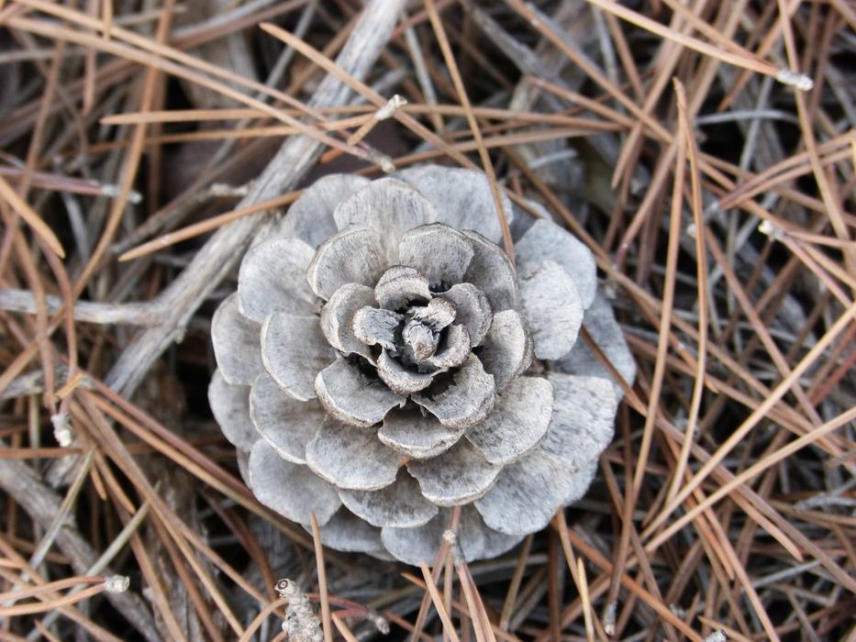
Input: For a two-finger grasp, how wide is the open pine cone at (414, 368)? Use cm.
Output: 5.8
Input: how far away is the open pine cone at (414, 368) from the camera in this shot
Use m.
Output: 0.168
